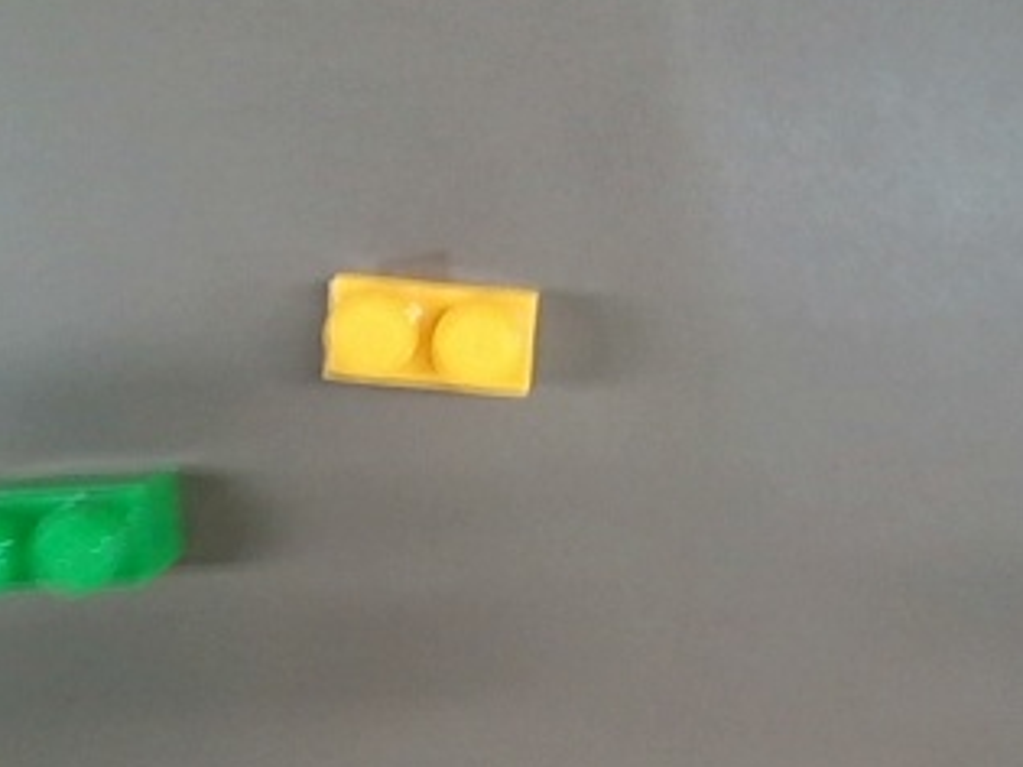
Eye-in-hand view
Question: From this photo, how wide is the block @ (x=391, y=333)?
Answer: 0.031 m

Question: Length of the block @ (x=391, y=333)?
Answer: 0.061 m

Question: depth of the block @ (x=391, y=333)
Answer: 0.371 m

